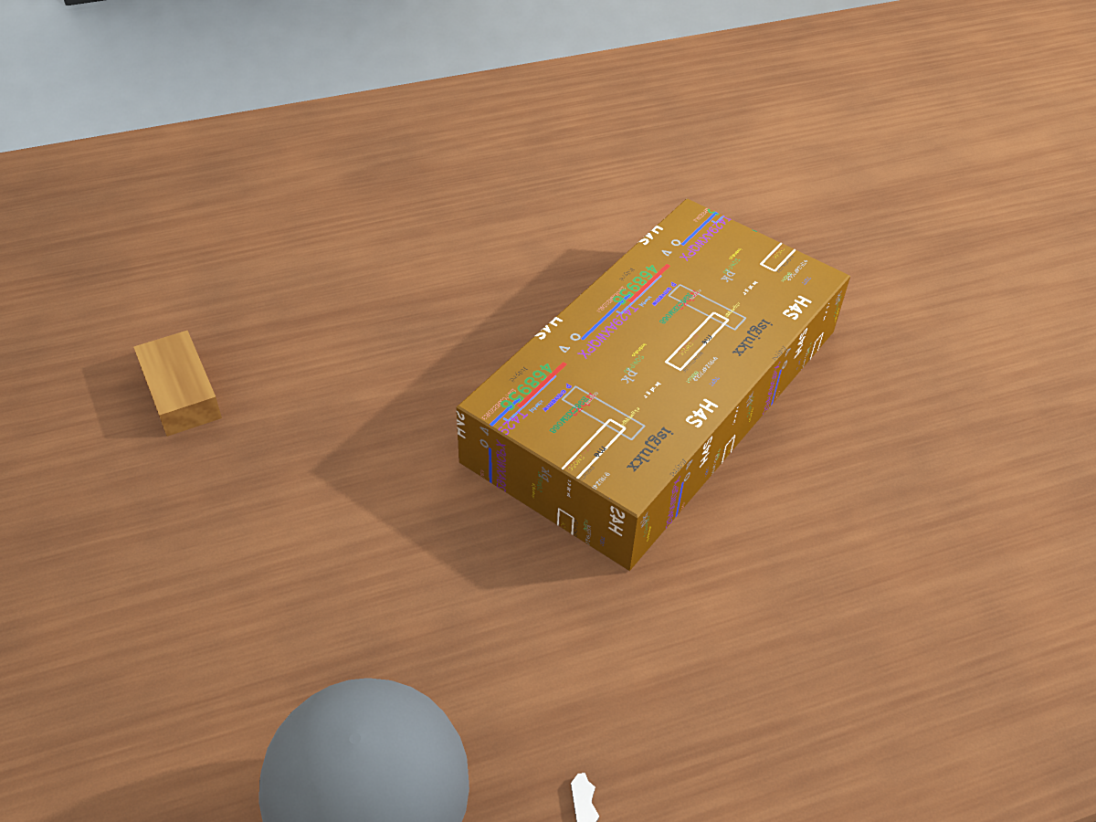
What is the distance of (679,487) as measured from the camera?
18.18 inches

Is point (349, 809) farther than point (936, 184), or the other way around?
point (936, 184)

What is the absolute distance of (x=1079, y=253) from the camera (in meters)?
0.601

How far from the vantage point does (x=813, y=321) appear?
1.678 ft

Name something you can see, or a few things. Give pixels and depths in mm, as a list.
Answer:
- block (177,383): 505 mm

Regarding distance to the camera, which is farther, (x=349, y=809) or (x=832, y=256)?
(x=832, y=256)

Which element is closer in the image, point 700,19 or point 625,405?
point 625,405

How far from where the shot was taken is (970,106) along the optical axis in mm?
688

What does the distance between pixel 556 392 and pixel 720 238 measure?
0.417ft

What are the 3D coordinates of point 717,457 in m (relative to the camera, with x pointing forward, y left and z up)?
(0.489, -0.073, -0.020)

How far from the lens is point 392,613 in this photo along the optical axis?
0.447 m

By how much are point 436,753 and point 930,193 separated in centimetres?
43.7

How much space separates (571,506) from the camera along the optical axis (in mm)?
460

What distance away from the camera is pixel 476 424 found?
46.7 centimetres

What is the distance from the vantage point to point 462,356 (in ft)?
1.771

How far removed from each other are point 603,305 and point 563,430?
7.6 cm

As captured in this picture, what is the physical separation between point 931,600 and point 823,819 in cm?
10.7

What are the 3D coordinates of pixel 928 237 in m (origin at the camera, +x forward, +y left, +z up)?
(0.607, -0.202, 0.093)
